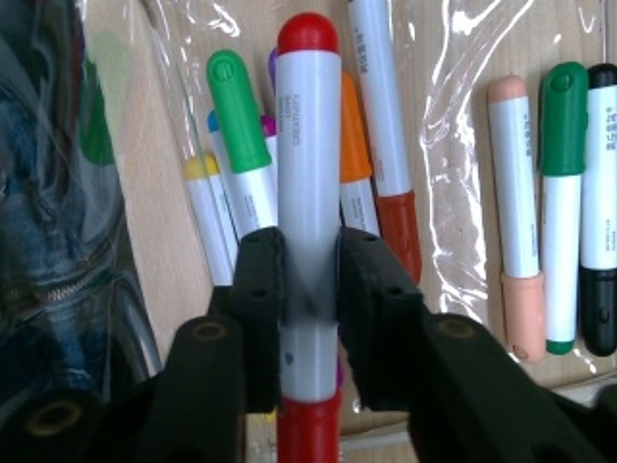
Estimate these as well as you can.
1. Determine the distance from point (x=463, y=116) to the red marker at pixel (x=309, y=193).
0.125 metres
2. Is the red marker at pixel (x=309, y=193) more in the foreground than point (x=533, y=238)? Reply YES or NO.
YES
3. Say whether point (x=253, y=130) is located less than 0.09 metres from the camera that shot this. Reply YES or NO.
NO
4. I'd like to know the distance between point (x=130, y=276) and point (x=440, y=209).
0.158 metres
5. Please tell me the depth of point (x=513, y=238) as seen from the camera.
0.200 metres
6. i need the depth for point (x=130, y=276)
0.207 metres
